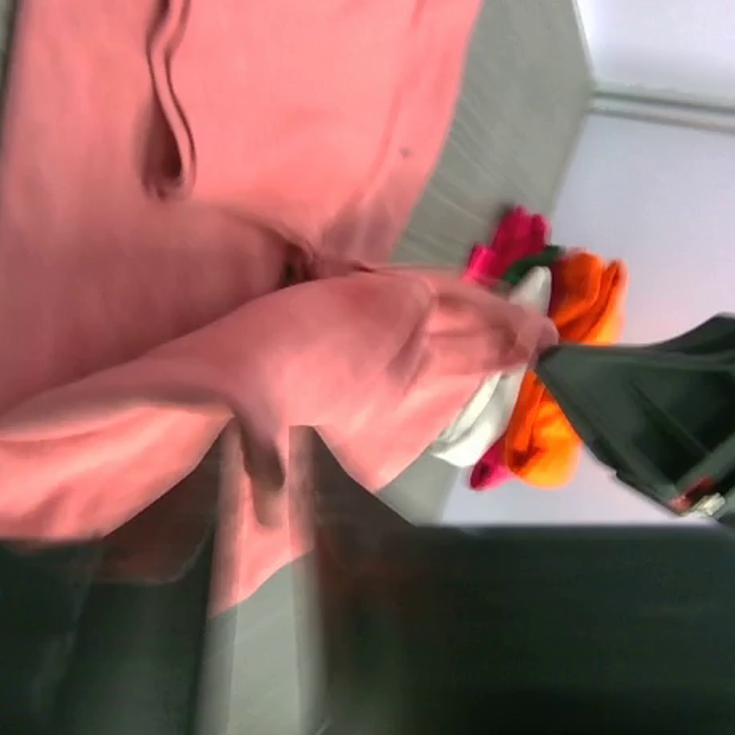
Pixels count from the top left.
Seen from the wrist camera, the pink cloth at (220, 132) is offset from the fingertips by 1.7 centimeters left.
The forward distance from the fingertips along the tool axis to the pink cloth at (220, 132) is 10.8 centimeters.
